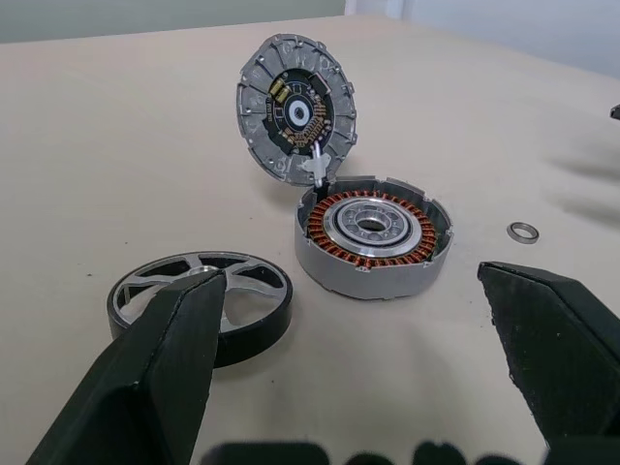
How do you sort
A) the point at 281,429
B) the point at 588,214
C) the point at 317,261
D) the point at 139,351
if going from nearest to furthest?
the point at 139,351
the point at 281,429
the point at 317,261
the point at 588,214

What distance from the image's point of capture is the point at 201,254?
0.194 m

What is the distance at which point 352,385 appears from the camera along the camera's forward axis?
0.161 metres

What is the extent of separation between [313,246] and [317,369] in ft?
0.194

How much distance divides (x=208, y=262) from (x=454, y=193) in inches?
7.20

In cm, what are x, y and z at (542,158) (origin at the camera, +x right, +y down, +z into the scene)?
(20.4, -6.8, 33.4)

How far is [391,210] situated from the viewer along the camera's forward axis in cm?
22.7

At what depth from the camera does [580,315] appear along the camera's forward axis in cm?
6.8

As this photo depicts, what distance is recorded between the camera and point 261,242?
0.224 metres

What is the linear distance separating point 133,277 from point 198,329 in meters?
0.099

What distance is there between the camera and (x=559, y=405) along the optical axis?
0.236ft

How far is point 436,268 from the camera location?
0.198m

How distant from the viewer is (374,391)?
0.159 meters

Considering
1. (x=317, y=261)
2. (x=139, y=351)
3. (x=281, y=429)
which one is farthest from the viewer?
(x=317, y=261)

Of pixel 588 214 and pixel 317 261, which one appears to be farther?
pixel 588 214

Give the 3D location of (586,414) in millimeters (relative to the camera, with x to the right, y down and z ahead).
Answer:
(47, 31, 65)

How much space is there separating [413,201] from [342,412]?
136 millimetres

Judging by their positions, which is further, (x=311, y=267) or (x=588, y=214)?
(x=588, y=214)

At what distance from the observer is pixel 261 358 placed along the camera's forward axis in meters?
0.166

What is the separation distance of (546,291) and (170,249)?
0.184 metres

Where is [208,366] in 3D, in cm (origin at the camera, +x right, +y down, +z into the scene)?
(-2.4, 3.1, 9.0)

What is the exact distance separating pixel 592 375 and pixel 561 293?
0.63 inches

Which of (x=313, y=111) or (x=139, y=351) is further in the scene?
(x=313, y=111)
